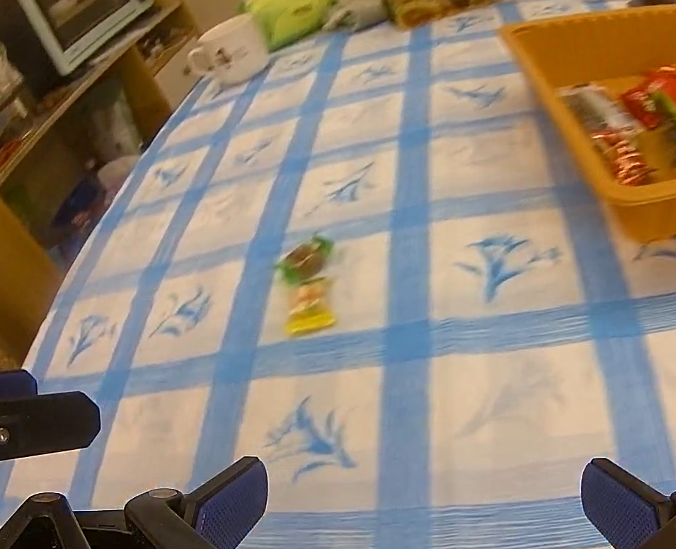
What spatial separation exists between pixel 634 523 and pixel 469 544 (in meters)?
0.154

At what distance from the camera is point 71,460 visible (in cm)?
35.3

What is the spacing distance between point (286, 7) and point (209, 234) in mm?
480

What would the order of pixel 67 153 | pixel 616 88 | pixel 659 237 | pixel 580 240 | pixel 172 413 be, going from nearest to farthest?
pixel 659 237, pixel 580 240, pixel 172 413, pixel 616 88, pixel 67 153

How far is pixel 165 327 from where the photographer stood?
409mm

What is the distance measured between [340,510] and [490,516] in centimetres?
7.7

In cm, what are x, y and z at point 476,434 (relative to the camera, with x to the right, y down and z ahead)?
(6.9, 8.1, 25.5)

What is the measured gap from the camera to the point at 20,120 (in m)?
0.998

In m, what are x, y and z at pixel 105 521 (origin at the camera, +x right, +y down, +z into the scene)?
(-0.044, 0.042, 0.082)

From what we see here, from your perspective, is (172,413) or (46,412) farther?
(172,413)

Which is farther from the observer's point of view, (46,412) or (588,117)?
(588,117)

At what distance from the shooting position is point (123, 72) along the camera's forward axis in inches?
49.86

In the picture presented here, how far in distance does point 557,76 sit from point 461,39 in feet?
0.633

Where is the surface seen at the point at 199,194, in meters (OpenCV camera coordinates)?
(-0.145, -0.084, 0.538)

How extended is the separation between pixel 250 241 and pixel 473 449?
26.4cm

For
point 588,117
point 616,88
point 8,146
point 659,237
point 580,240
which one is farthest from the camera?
point 8,146

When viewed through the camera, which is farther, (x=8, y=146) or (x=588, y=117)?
(x=8, y=146)

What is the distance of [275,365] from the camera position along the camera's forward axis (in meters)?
0.338

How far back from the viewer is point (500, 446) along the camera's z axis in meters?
0.246

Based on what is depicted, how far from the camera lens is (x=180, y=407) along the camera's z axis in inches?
13.56

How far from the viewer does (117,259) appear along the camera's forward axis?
51.9cm

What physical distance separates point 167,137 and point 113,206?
13.7 centimetres

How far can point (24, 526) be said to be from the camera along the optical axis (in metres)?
0.069
